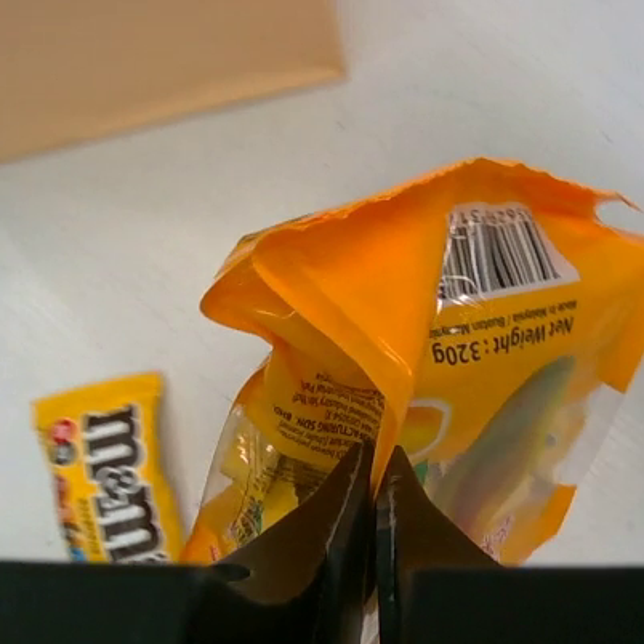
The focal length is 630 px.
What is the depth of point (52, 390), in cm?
31.7
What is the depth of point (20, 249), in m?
0.322
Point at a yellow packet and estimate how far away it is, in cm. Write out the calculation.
Position in the image: (100, 428)
Endpoints: (55, 481), (161, 467)
Size in the image = sqrt((161 - 55)**2 + (481 - 467)**2) = 107 px
Real size ~ 4.9 cm
Distance from the camera = focal length * real size / size in the image = 630 * 4.9 / 107 = 28.9 cm
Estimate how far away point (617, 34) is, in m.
0.307
